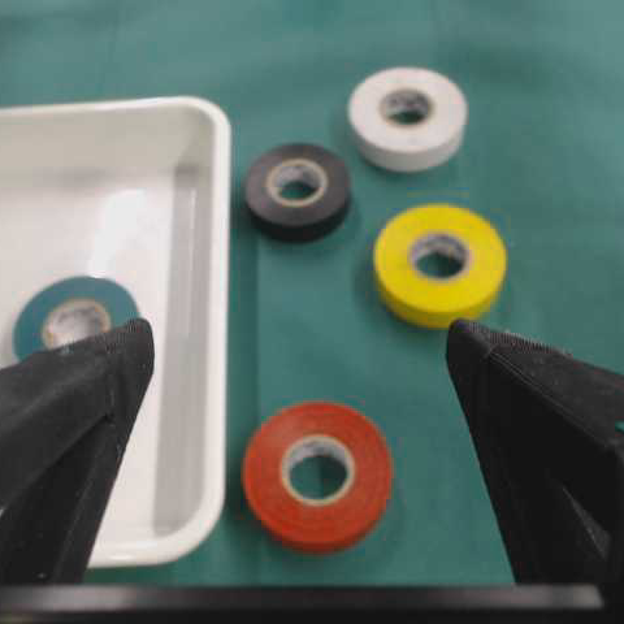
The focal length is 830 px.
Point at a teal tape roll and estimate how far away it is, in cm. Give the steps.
Location: (78, 308)
Endpoints: (15, 328), (126, 292)
Size in the image = √((126 − 15)² + (328 − 292)²) = 117 px
True size ≈ 6.6 cm
Distance from the camera = focal length × true size / size in the image = 830 × 6.6 / 117 = 46.8 cm
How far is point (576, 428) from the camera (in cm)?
10.5
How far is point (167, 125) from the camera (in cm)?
53.3
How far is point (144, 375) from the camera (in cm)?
16.2
